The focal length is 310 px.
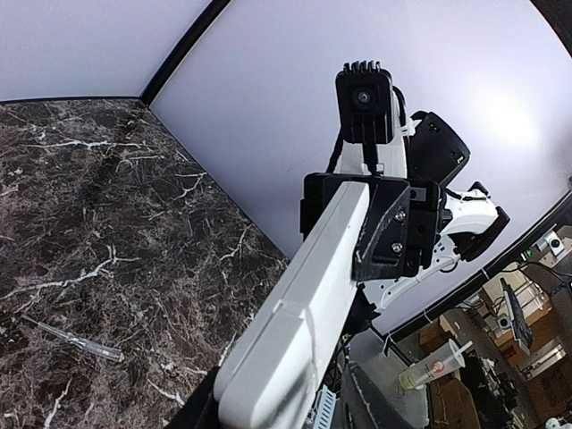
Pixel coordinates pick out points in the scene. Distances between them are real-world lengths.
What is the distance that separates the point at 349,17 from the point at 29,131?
725 mm

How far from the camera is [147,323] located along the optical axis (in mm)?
372

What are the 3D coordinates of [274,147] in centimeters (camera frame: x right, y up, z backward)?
(-0.9, 17.2, -76.7)

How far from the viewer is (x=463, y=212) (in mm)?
377

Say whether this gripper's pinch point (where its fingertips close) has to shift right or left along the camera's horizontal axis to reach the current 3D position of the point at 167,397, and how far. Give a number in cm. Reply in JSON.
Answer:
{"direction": "left", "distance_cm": 14.0}

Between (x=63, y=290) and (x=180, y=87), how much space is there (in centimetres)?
67.3

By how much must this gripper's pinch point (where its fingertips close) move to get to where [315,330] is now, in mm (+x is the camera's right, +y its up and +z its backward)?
(9, 17, -2)

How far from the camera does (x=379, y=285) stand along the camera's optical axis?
21.42 inches

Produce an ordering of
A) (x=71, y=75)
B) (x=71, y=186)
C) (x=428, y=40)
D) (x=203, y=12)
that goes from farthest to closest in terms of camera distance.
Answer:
(x=203, y=12) > (x=428, y=40) > (x=71, y=75) > (x=71, y=186)

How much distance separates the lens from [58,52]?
0.431 m

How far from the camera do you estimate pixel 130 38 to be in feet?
1.867

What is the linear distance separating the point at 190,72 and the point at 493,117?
2.635 feet

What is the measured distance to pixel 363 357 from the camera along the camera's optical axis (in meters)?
0.689

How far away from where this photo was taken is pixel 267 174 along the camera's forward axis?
0.792 m

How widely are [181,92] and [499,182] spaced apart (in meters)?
0.882

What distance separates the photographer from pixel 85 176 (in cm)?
44.7

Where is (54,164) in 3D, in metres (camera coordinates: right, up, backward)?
(-0.370, 0.085, -0.407)

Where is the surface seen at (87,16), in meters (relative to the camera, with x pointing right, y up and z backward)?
(-0.366, 0.381, -0.420)

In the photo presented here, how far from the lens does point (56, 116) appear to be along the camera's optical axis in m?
0.469

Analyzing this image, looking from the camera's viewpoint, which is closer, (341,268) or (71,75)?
(341,268)

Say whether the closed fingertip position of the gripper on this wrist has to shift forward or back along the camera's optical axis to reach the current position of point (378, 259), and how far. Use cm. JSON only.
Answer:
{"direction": "forward", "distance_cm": 8.5}

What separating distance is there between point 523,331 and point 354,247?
793mm

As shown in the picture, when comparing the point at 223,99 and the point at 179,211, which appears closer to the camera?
the point at 179,211

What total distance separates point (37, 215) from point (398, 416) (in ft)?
1.501

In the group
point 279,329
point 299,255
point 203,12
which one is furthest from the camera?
point 203,12

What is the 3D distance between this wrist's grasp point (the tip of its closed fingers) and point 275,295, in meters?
0.029
